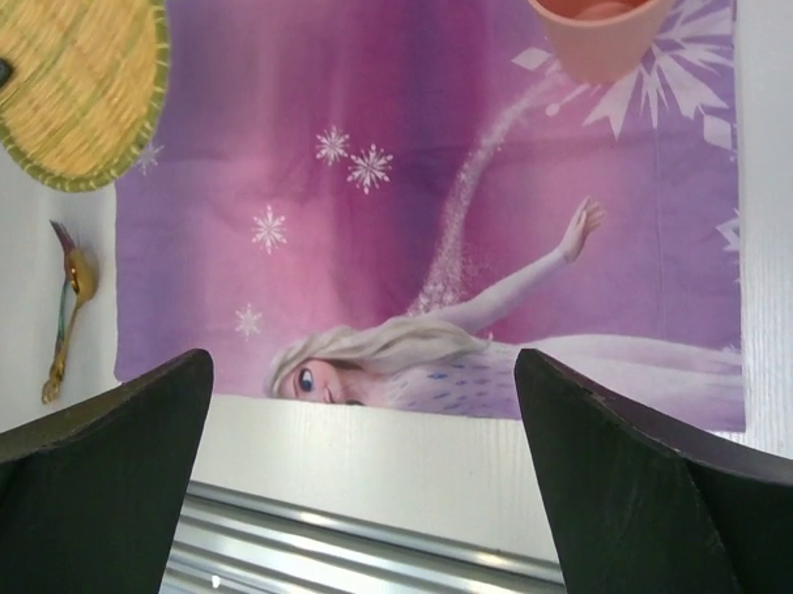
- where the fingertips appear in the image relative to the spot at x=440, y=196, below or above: below
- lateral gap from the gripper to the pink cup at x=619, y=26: right 0.129 m
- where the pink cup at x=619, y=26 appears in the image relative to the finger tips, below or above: above
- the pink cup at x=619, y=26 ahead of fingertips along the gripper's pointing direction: 0.186 m
